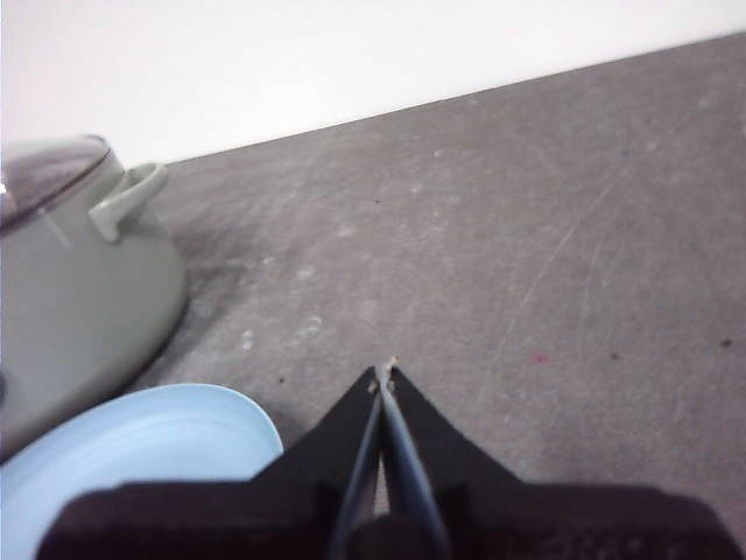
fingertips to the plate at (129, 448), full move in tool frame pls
Move the gripper 14.8 centimetres to the left, 13.4 centimetres down and 13.9 centimetres forward.
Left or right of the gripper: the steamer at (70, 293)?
left
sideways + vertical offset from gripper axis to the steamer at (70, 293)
The sideways and vertical offset from the gripper's axis to the steamer at (70, 293) is 18.5 centimetres to the left and 5.0 centimetres down.
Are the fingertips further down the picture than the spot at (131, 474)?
No.
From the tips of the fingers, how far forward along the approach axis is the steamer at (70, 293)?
17.6 centimetres.
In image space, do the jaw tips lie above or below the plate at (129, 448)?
The jaw tips appear above the plate at (129, 448) in the photo.
